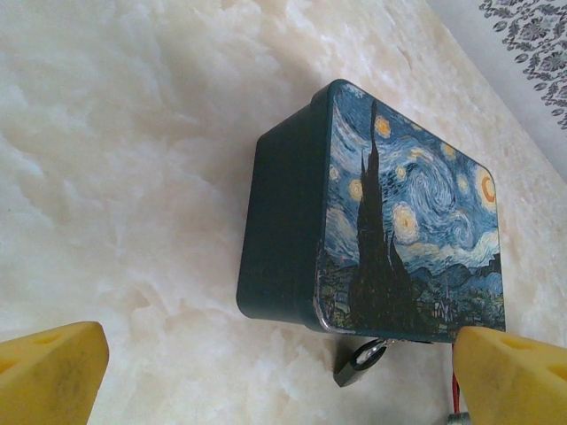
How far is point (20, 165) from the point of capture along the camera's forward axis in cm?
15.8

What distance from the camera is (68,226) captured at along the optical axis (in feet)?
0.541

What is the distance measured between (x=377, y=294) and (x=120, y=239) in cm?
13.2

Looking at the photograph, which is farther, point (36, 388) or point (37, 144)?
point (37, 144)

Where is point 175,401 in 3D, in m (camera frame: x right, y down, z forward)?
(-0.052, 0.096, 0.178)

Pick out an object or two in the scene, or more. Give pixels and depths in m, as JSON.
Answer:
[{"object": "blue tin", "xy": [399, 212], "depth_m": 0.190}]

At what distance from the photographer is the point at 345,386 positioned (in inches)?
9.33

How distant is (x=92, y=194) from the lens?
173 mm

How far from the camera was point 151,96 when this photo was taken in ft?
0.656

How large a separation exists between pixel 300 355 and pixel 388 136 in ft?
0.483

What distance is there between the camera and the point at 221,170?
21.8cm

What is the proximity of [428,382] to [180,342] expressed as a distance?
22.5 centimetres

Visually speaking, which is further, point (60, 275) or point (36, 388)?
point (60, 275)

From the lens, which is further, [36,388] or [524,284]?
[524,284]

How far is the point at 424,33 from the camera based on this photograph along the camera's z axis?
0.406 m

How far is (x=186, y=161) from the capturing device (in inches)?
8.08

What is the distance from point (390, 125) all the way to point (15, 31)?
0.648ft

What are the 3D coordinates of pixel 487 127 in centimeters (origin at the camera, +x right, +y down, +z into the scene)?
(28.0, -11.7, 46.0)
